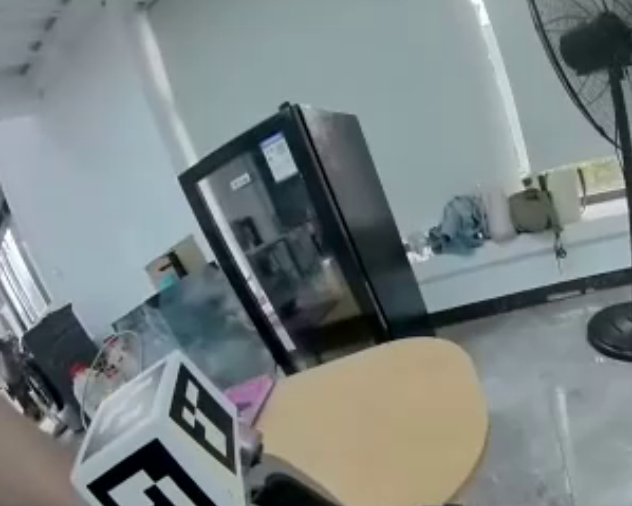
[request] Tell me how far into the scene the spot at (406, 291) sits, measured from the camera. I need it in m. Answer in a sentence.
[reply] The spot at (406, 291) appears at a camera distance of 1.09 meters.
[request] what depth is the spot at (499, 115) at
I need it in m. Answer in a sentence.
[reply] Seen from the camera, the spot at (499, 115) lies at a depth of 1.40 meters.
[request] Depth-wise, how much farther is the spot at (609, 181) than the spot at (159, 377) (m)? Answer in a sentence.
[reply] In this image, the spot at (609, 181) is behind the spot at (159, 377) by roughly 1.07 meters.
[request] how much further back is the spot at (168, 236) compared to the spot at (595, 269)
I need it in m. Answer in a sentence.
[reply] The distance from the camera to the spot at (168, 236) exceeds that to the spot at (595, 269) by 1.03 meters.
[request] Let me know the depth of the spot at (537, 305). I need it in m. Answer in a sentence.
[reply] The distance between the camera and the spot at (537, 305) comes out to 1.32 meters.
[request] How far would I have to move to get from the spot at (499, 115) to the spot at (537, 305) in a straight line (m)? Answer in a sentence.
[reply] Measured point to point, the spot at (499, 115) and the spot at (537, 305) are 0.97 meters apart.
